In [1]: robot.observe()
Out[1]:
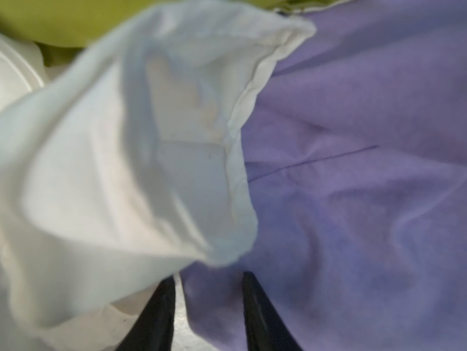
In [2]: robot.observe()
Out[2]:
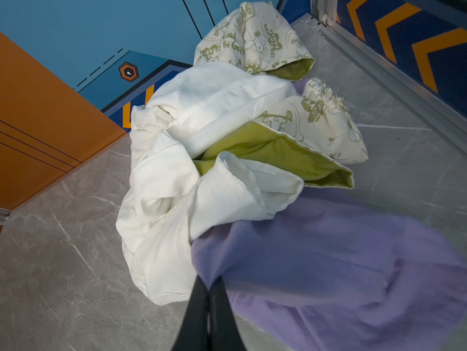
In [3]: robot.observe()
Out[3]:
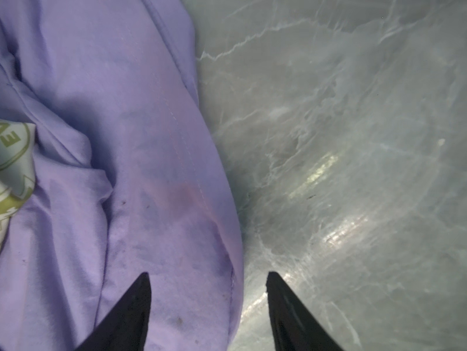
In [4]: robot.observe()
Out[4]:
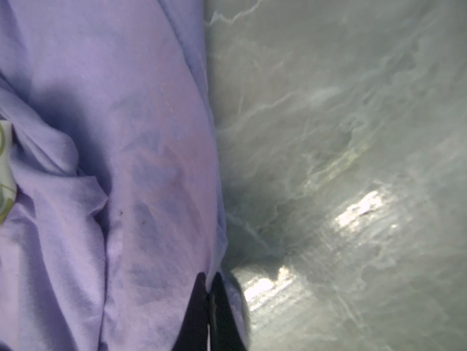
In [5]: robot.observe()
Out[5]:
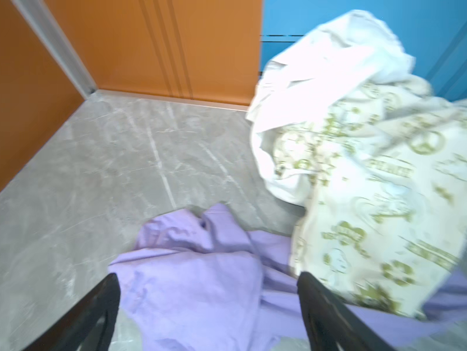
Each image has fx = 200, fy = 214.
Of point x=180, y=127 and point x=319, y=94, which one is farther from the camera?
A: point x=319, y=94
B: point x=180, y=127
B
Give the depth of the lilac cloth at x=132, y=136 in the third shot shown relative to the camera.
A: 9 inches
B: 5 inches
B
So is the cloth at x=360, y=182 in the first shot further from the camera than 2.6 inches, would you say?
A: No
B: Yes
B
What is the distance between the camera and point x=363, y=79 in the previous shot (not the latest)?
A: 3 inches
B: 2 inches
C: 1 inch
A
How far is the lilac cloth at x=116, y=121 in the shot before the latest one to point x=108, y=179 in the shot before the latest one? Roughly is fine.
1 inch.
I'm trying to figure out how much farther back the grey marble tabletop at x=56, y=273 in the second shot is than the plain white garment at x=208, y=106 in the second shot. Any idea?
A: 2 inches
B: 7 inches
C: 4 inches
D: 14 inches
B
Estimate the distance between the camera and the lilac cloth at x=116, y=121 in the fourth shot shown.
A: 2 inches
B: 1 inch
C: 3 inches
C
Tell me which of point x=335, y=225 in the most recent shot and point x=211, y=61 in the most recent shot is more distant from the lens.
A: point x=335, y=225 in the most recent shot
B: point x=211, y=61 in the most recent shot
B
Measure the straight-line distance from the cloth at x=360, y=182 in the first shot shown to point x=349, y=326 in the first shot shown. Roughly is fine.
2 inches.
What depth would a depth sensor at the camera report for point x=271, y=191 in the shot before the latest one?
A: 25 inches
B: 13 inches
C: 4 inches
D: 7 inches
C
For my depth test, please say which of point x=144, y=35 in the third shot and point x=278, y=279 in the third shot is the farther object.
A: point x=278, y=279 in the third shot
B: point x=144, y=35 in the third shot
B
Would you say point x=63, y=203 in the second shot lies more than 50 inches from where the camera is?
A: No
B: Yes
A
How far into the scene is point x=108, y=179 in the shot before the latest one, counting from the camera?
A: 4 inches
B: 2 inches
A
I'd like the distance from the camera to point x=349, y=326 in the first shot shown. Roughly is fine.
4 inches.
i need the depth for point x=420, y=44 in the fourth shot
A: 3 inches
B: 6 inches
A
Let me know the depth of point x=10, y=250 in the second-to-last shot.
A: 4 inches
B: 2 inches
A
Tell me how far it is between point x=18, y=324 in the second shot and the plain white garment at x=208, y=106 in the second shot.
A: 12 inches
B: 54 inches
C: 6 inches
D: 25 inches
D
